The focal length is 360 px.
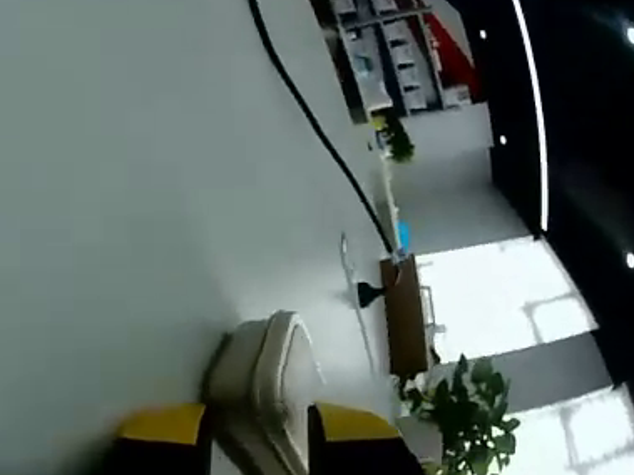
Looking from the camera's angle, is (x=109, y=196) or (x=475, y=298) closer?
(x=109, y=196)

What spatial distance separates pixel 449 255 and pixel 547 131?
204.9 cm

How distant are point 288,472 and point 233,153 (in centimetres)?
16.3

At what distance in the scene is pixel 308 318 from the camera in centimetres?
26.7

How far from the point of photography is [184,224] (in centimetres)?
13.6

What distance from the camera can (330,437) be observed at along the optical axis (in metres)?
0.088

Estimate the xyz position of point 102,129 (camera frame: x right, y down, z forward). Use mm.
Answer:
(-69, -36, 97)

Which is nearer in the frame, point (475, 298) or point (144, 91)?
point (144, 91)

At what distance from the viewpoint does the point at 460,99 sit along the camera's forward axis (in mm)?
4896

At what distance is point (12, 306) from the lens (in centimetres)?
5.8

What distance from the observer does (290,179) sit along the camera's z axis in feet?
0.929

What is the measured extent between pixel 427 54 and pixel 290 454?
554.6cm

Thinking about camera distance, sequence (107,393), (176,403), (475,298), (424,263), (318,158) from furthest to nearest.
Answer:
(424,263) > (475,298) > (318,158) > (176,403) > (107,393)

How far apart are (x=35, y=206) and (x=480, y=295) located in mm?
3995

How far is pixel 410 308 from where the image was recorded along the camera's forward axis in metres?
0.839

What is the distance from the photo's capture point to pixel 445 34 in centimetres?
463.7

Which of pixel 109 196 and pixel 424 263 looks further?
pixel 424 263

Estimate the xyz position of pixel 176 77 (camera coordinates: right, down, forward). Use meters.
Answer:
(-0.064, -0.076, 0.144)

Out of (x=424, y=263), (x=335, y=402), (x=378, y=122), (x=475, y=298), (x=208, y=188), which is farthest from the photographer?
(x=424, y=263)

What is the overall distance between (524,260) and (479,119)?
7.735 feet

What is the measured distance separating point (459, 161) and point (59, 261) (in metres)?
5.748

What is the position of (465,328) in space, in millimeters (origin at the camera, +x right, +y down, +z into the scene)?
(1501, 886, 3232)

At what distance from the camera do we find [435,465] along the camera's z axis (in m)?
0.770
